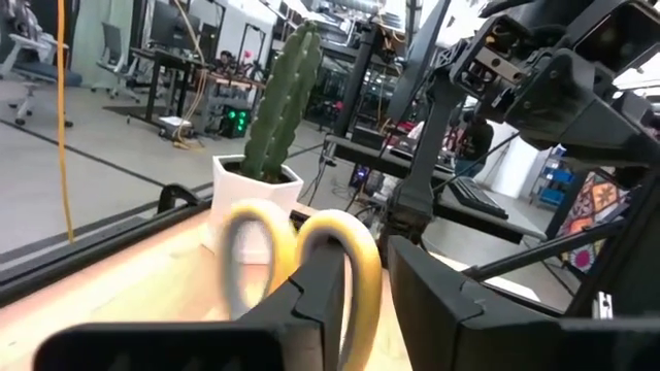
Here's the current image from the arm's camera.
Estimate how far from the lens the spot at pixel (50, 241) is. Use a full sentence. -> The spot at pixel (50, 241) sits 5.6 feet from the camera.
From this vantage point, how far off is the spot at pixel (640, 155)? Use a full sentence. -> The camera is separated from the spot at pixel (640, 155) by 0.6 feet.
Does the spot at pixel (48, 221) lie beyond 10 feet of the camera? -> no
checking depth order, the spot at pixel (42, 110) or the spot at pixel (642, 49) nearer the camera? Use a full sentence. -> Of the spot at pixel (642, 49) and the spot at pixel (42, 110), the one nearer the lens is the spot at pixel (642, 49).
